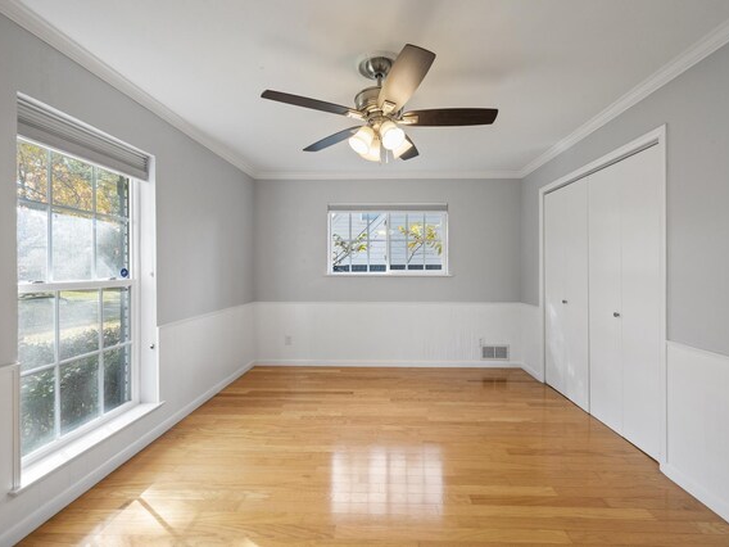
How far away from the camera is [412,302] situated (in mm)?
4637

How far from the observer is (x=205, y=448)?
2.62m

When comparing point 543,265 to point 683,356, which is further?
point 543,265

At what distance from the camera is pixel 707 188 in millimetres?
1902

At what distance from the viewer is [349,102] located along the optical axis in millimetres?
2640

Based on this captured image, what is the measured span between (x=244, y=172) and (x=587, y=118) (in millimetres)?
3517

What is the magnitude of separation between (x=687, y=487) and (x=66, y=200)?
3.91 metres

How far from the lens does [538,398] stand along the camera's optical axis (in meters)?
3.50

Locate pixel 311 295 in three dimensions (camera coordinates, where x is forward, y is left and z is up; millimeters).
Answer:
(4707, 666, -285)

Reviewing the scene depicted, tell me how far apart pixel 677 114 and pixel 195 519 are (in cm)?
347

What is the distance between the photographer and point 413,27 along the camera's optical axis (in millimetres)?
1805

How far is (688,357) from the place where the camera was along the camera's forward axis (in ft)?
6.70

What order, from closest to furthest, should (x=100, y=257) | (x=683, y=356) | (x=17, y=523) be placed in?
(x=17, y=523), (x=683, y=356), (x=100, y=257)

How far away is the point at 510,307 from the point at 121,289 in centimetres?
400

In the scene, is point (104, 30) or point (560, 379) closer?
point (104, 30)

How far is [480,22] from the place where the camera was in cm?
176

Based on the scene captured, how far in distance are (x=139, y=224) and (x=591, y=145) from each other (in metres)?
3.60

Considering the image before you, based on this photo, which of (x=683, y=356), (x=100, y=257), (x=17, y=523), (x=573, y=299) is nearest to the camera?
(x=17, y=523)

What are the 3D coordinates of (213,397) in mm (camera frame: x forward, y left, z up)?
(3626, 1451, -1199)

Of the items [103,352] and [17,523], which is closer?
[17,523]

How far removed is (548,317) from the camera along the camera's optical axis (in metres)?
3.83

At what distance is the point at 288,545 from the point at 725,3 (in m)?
3.16

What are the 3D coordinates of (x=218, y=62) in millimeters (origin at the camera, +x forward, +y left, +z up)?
(2169, 839, 1222)
